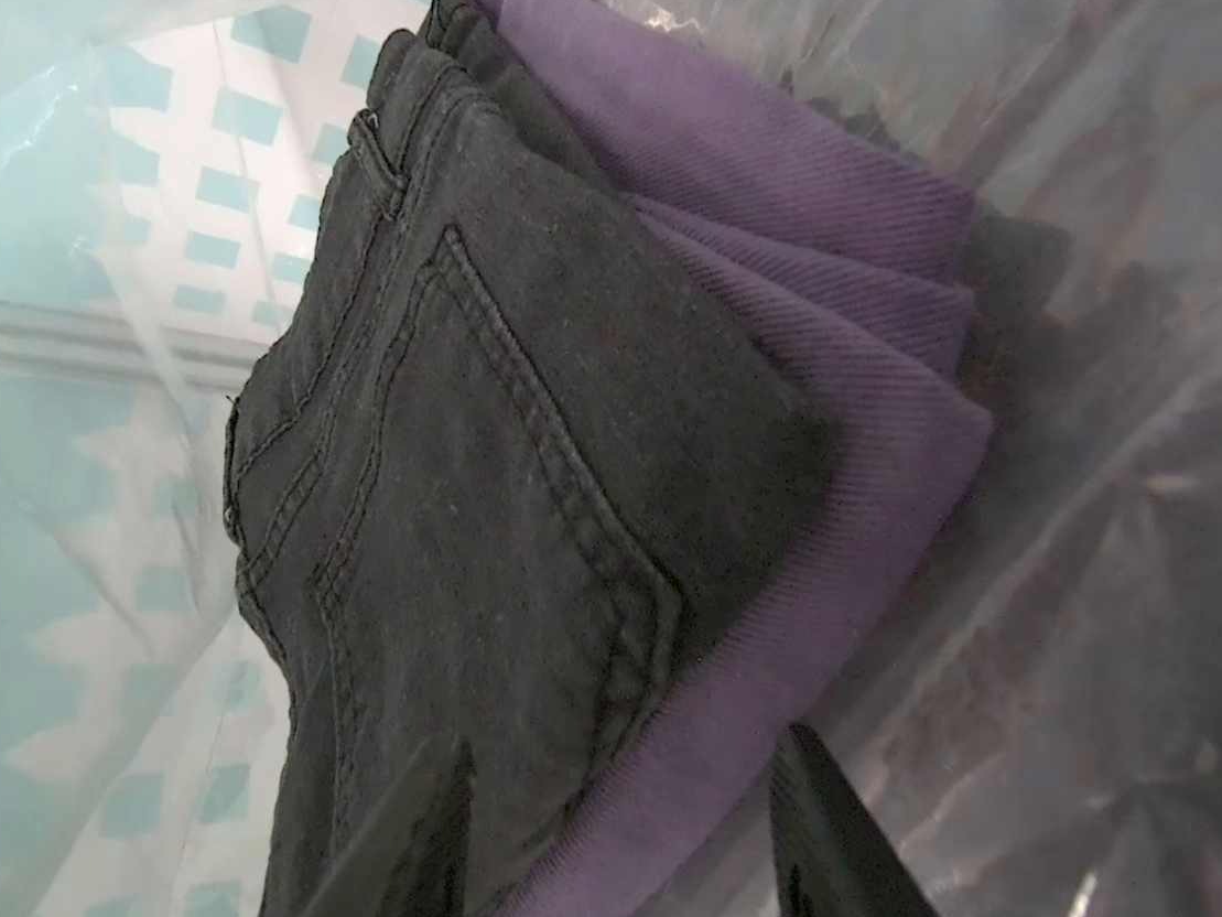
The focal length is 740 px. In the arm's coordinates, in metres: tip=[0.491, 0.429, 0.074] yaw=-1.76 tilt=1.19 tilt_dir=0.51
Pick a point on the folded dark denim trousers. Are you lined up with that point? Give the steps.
Folded dark denim trousers: pixel (493, 414)
Going straight down, the gripper lands at: (905, 759)
Offset right in the image ~ -0.053 m
Offset up in the image ~ 0.060 m
Image right, in the arm's axes = (cos(yaw), sin(yaw)) = (cos(-1.76), sin(-1.76)) = (-0.188, -0.982)
Image up, in the arm's axes = (-sin(yaw), cos(yaw)) = (0.982, -0.188)
Move = offset right * image right + offset up * image up = -0.053 * (-0.188, -0.982) + 0.060 * (0.982, -0.188) = (0.069, 0.041) m
Target = tip + move = (0.491, 0.429) + (0.069, 0.041) = (0.560, 0.470) m
Distance to move = sqrt(0.069**2 + 0.041**2) = 0.080 m
Lined up (within 0.02 m)? 0.080 >= 0.02, so no
